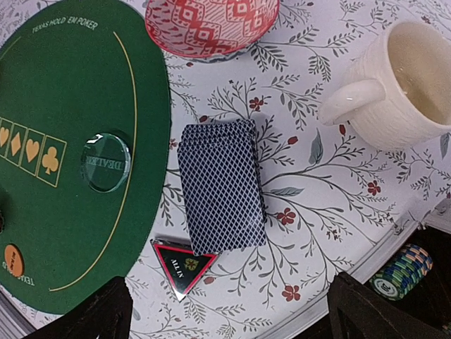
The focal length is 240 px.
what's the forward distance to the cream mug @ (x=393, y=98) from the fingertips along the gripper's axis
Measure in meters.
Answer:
0.072 meters
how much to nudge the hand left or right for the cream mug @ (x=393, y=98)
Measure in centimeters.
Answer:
10.9 centimeters right
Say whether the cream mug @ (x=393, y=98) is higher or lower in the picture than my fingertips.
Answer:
higher
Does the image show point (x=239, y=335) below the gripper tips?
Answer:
yes
